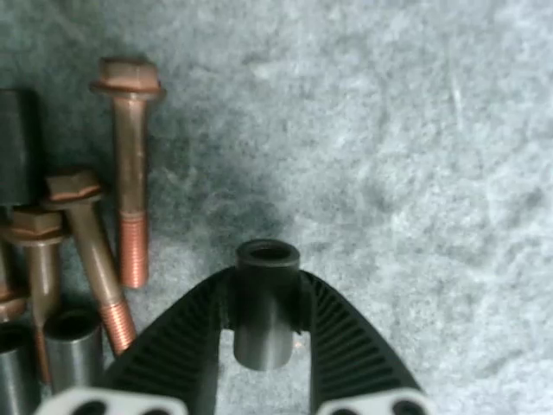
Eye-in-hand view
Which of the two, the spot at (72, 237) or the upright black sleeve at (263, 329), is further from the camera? The spot at (72, 237).
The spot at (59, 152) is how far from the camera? Approximately 12.8 centimeters.
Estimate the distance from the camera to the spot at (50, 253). Approximately 13.1 centimeters.
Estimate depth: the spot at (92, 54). Approximately 11.9 centimeters.
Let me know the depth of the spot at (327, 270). Approximately 13.4 centimeters.
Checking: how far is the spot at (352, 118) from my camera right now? Approximately 12.0 centimeters.
